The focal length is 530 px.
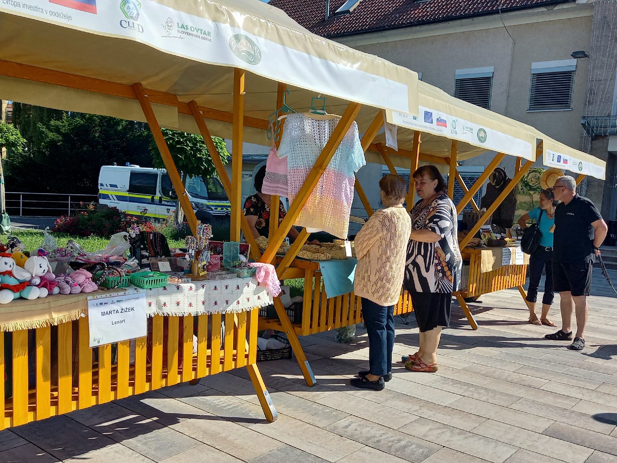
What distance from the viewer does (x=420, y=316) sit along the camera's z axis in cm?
454

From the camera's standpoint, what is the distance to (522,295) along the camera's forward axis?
7.93 metres

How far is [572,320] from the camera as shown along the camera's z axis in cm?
740

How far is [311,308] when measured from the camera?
440cm

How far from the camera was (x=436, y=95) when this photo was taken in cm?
508

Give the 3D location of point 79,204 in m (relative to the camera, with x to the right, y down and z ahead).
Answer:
(-9.50, -1.10, 21.81)

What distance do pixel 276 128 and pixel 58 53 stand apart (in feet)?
5.06

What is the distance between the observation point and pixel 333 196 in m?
3.83

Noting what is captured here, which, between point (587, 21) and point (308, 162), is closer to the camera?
point (308, 162)

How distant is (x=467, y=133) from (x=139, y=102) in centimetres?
291

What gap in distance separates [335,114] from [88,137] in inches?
855

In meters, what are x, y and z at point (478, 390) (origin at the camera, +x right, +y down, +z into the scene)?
(1.40, 1.31, 4.38)

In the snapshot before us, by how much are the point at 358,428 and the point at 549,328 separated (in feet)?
14.2

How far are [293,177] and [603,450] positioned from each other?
265 centimetres

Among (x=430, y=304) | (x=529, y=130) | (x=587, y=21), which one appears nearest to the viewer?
(x=430, y=304)

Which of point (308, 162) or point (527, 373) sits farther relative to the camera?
point (527, 373)

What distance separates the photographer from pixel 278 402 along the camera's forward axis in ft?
12.8

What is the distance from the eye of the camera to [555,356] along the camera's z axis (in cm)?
556

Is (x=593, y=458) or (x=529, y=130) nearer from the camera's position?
(x=593, y=458)

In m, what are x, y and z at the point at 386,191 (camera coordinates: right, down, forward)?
(0.59, -0.30, 4.03)

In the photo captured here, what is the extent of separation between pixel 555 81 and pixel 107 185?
1452 centimetres

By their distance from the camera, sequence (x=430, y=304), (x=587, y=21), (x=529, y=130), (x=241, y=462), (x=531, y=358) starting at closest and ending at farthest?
(x=241, y=462) < (x=430, y=304) < (x=531, y=358) < (x=529, y=130) < (x=587, y=21)

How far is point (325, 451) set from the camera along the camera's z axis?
3.15 m
